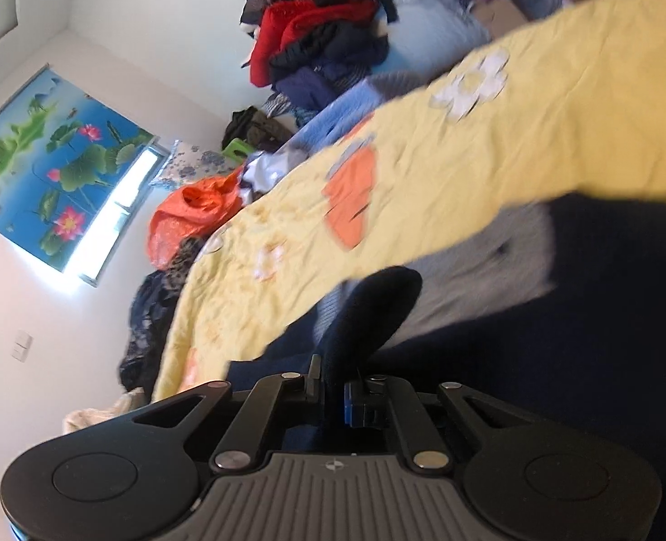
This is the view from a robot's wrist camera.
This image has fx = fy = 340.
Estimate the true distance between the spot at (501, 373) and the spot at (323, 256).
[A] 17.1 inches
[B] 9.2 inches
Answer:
[B] 9.2 inches
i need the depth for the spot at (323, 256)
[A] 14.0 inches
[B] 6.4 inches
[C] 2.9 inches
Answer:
[A] 14.0 inches
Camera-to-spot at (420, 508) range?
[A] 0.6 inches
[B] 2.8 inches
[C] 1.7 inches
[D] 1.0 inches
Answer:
[C] 1.7 inches
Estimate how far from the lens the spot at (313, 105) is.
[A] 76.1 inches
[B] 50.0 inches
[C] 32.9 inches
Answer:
[B] 50.0 inches
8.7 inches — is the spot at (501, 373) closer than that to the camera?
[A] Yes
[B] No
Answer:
[A] Yes
